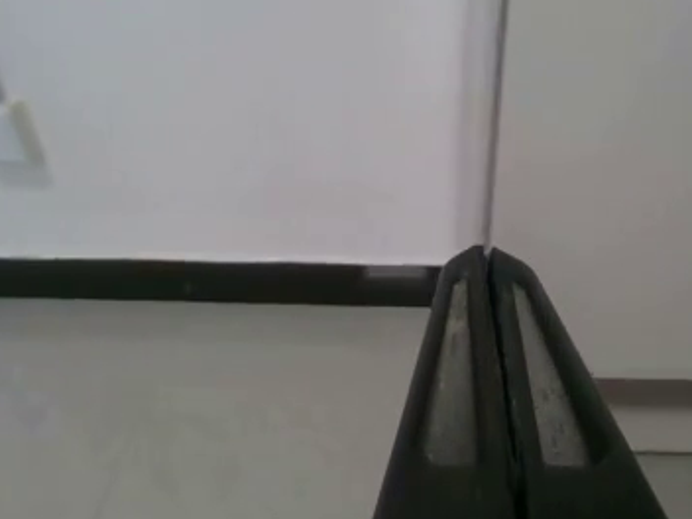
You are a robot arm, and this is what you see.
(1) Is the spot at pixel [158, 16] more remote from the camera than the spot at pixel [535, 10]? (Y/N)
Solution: Y
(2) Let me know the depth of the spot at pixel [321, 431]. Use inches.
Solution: 23.0 inches
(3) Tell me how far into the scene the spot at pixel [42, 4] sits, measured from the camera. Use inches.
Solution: 22.6 inches
